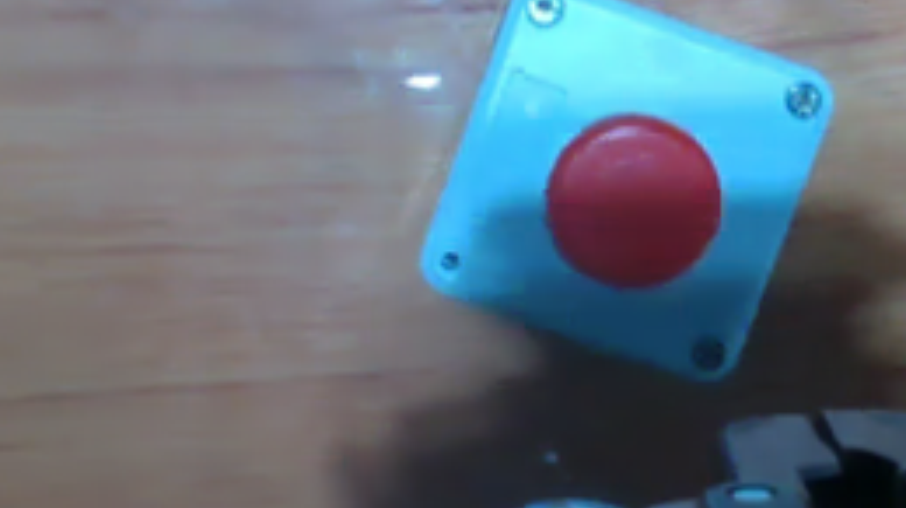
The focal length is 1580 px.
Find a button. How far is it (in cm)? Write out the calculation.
Location: (638, 176)
Endpoints: (547, 201), (718, 201)
Span in pixels = 718 - 547 = 171 px
True span ≈ 3.4 cm
Distance = focal length · true span / span in pixels = 1580 · 3.4 / 171 = 31.4 cm
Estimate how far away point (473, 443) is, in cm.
41.0
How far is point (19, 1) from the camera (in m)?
0.395
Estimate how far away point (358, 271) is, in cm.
40.4
